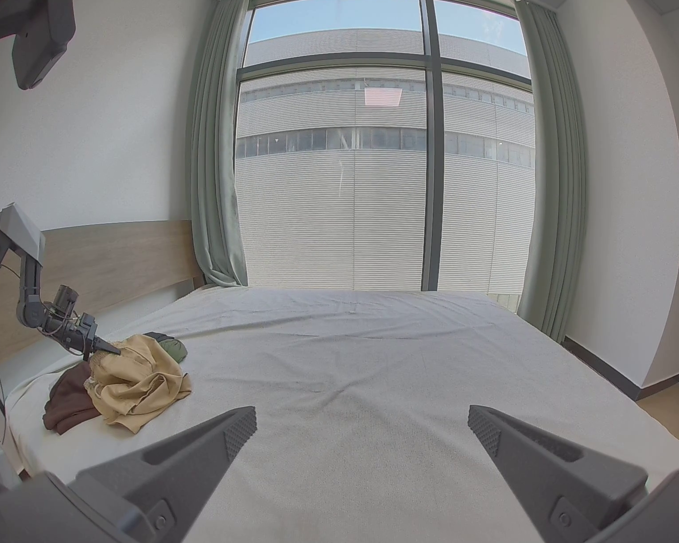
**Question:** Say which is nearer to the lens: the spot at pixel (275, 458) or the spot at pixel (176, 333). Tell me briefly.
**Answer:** The spot at pixel (275, 458) is nearer the lens.

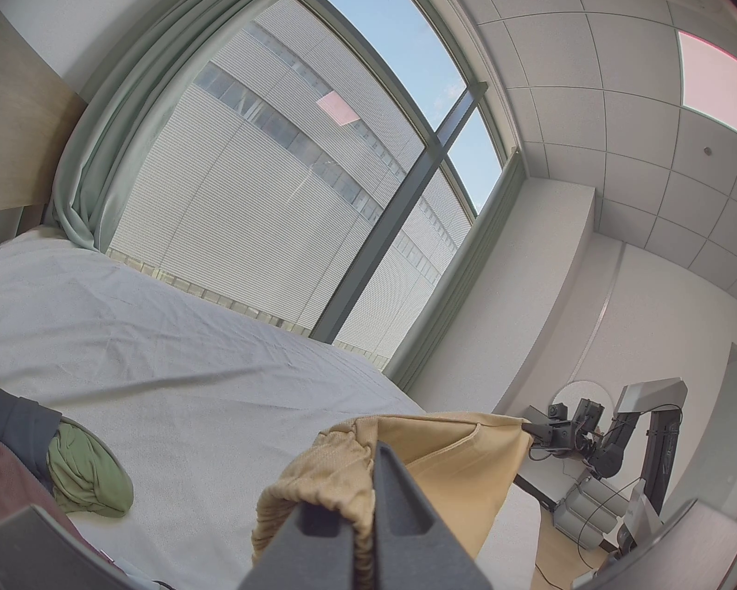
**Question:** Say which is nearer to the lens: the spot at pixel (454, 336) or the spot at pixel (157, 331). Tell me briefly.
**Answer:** The spot at pixel (157, 331) is nearer the lens.

